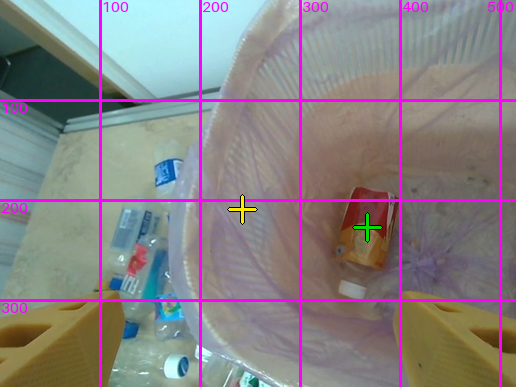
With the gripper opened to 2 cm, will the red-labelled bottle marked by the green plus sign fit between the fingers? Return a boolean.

false

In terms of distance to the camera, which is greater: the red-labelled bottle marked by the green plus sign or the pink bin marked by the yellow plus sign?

the red-labelled bottle

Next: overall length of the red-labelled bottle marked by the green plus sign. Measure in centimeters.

12.7 cm

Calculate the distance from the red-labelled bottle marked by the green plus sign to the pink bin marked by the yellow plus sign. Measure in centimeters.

21.4 cm

